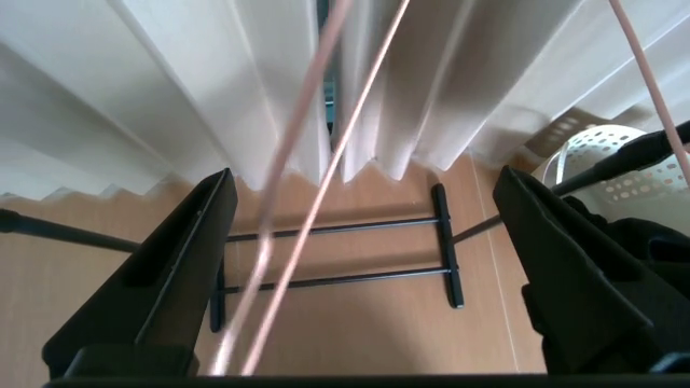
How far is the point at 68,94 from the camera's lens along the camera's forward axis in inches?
28.29

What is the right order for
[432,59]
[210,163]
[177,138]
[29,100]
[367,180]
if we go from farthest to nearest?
[367,180], [210,163], [177,138], [29,100], [432,59]

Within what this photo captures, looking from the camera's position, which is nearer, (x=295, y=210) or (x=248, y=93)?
(x=248, y=93)

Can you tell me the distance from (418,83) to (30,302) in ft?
4.39

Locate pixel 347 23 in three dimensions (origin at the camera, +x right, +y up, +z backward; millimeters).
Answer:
(7, 239, -492)

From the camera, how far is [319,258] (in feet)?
3.74

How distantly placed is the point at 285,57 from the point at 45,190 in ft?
3.45

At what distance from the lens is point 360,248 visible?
1.15 meters

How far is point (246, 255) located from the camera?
1.14 meters

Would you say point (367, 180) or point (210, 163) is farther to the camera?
point (367, 180)

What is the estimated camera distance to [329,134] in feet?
2.86

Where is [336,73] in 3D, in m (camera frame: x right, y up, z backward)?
(-0.011, 0.215, -0.629)

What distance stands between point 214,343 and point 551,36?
1135 mm

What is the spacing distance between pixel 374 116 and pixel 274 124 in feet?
0.83

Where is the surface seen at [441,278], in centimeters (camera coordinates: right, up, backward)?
(31.5, -27.1, -112.4)

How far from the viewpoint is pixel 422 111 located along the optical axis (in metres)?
0.77

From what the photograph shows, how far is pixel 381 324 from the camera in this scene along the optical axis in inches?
42.70

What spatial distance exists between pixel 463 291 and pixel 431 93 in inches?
26.58

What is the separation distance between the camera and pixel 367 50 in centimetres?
56.0

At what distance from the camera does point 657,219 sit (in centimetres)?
98.2

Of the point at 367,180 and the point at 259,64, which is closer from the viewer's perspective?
the point at 259,64

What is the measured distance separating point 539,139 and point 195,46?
1.06 metres

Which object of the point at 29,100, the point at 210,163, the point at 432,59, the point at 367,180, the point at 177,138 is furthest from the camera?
the point at 367,180
